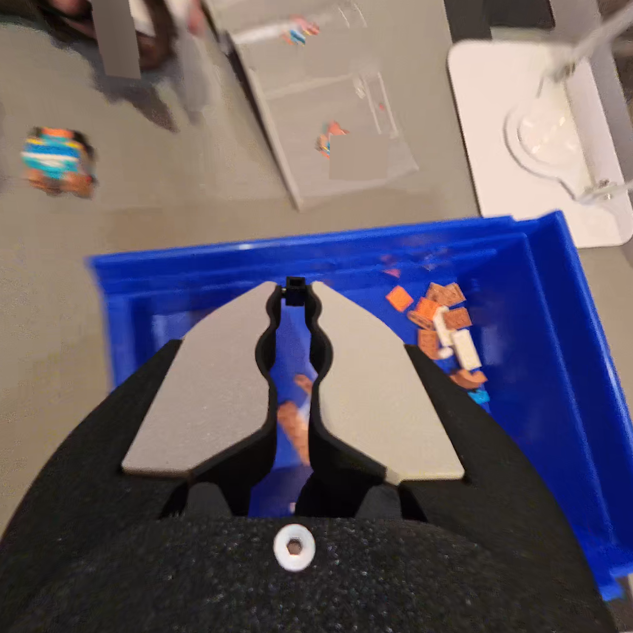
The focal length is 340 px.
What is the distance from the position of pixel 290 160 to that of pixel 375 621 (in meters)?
0.308

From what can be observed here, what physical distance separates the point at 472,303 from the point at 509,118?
20.0 centimetres

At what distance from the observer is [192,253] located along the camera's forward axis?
17.7 centimetres

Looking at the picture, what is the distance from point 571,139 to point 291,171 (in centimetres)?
28.8

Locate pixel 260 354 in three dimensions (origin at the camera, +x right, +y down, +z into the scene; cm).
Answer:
(-1.6, 1.0, 9.3)

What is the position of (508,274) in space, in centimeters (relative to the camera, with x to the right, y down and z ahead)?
(14.2, -3.2, 26.4)

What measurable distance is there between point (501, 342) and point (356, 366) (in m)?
0.234

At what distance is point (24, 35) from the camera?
273 mm

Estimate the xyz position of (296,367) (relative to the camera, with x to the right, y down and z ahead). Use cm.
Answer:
(-1.7, 4.0, 27.6)

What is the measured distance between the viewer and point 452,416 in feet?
0.257

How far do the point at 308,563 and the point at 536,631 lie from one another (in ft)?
0.096

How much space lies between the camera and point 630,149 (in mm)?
382

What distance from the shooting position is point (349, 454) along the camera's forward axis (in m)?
0.069

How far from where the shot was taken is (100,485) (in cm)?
5.9

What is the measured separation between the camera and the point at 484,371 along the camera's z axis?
0.302 m

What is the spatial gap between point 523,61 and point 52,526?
1.674ft

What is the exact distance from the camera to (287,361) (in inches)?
10.83

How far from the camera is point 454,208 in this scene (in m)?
0.331
